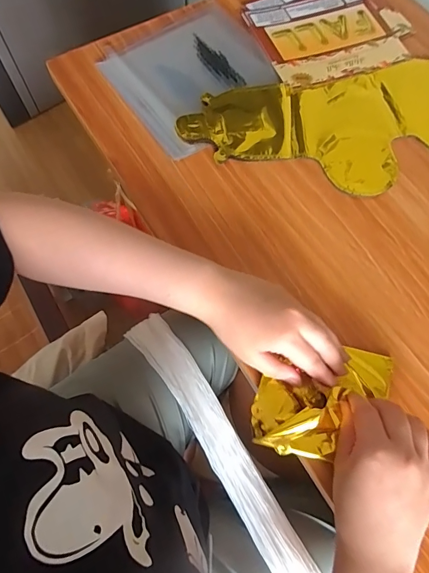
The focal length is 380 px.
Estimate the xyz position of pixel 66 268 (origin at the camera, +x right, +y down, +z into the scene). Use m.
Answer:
(-0.144, -0.017, 0.372)

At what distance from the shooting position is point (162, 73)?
1.815 ft

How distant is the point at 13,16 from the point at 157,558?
167.1cm

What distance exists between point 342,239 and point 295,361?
0.178 meters

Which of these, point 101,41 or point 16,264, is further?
point 101,41

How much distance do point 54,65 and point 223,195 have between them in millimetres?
320

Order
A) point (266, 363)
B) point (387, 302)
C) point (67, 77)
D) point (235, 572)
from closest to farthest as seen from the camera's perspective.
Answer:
point (266, 363) → point (387, 302) → point (235, 572) → point (67, 77)

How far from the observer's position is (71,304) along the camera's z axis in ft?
3.973

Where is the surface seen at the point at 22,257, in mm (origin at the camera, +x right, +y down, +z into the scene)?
(-185, -27, 369)

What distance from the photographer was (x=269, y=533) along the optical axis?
19.28 inches

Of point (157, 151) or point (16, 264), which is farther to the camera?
point (157, 151)

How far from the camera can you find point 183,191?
0.485 metres

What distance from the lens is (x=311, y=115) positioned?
523 millimetres

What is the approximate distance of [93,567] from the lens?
0.233m

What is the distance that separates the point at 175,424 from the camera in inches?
22.26

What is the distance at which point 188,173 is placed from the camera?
19.33 inches

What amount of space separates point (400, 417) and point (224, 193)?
0.311 meters

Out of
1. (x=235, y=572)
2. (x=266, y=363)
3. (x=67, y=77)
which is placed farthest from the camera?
(x=67, y=77)

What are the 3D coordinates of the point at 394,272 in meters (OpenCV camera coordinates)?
(0.206, -0.015, 0.439)

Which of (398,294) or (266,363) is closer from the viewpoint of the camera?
(266,363)

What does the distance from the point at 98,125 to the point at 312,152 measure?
0.933 ft

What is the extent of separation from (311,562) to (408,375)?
298 millimetres

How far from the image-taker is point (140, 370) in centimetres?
58.5
